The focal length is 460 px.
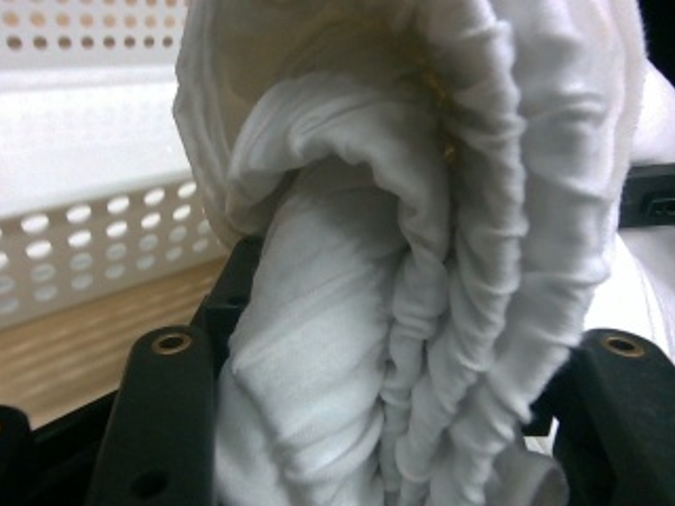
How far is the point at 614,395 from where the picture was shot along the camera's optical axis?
6.1 centimetres

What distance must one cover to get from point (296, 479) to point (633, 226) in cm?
16.8

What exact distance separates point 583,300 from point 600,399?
0.014 m

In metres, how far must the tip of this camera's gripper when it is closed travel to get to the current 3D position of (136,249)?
0.138

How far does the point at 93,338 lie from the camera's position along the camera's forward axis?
0.698 feet

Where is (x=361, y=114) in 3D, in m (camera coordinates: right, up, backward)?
(0.003, 0.020, -0.066)

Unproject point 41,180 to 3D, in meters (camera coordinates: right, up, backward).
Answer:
(-0.172, 0.042, -0.259)

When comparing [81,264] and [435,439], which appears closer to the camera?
[435,439]

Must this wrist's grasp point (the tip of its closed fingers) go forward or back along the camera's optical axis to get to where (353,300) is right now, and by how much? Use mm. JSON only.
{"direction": "back", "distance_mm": 42}

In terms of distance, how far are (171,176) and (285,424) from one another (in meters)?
0.145

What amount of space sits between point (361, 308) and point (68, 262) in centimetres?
16.5

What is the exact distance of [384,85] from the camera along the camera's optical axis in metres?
0.066

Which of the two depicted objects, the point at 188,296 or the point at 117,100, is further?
the point at 117,100

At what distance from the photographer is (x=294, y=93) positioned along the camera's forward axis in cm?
7.1

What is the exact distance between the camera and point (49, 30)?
297 mm

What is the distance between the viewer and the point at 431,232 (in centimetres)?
6.6

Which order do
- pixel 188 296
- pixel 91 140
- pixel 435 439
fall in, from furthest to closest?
pixel 91 140, pixel 188 296, pixel 435 439

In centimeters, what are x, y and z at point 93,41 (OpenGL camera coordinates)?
(-17.3, 15.1, -32.0)

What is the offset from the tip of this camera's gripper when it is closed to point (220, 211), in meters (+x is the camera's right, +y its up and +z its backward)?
(-0.033, 0.017, 0.013)

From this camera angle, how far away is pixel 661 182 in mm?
169

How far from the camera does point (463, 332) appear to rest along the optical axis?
68 mm

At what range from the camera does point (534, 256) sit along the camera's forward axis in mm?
62

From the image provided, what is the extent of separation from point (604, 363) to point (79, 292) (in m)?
0.212

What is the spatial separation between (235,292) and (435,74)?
5.0 centimetres

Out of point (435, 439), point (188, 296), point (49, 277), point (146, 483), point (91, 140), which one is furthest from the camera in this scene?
point (91, 140)

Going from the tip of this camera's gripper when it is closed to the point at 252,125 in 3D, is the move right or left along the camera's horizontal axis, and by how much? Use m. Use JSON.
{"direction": "left", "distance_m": 0.021}
